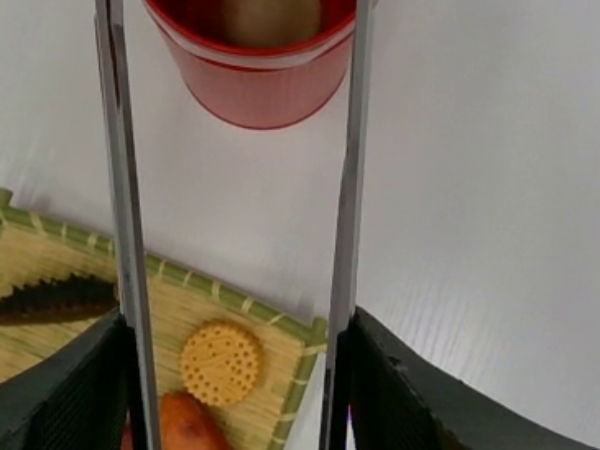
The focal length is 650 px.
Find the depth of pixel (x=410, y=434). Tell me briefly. Depth: 8.9 cm.
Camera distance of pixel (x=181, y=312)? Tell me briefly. Roughly 37.7 cm from the viewpoint.
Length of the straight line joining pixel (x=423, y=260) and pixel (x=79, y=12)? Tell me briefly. About 25.9 cm apart.
